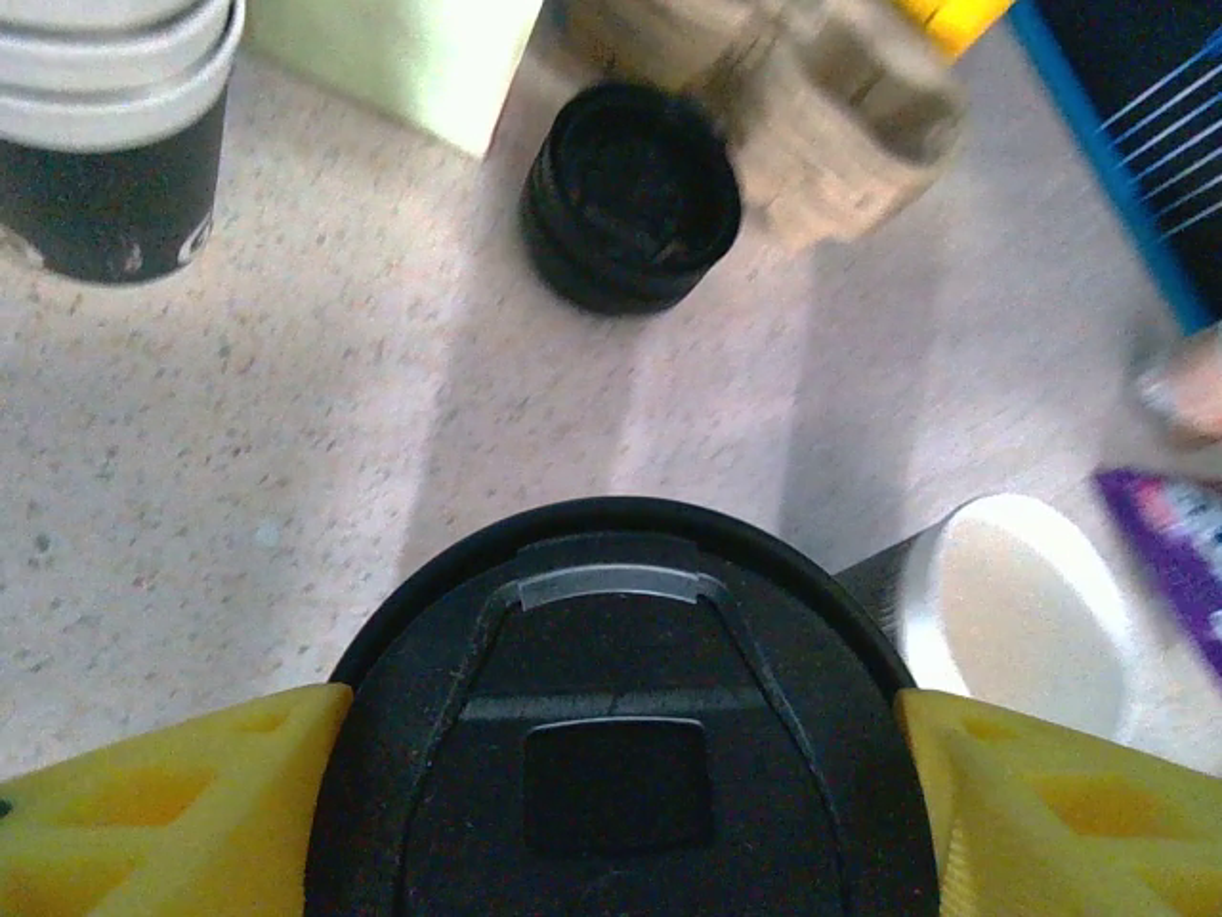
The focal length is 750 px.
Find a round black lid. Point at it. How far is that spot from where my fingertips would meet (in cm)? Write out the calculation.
Where the fingertips would meet: at (621, 730), depth: about 9.3 cm
Round black lid: at (611, 736), depth: about 8.9 cm
Forward = object depth - fingertip depth = 8.9 - 9.3 = -0.4 cm
Right of the fingertips: about -0.1 cm
Down from the fingertips: about -0.1 cm
Total distance = sqrt(forward^2 + right^2 + down^2) = sqrt((-0.4)^2 + (-0.1)^2 + (-0.1)^2) = 0.4 cm
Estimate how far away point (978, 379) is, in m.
0.441
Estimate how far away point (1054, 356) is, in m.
0.482
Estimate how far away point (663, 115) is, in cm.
32.0
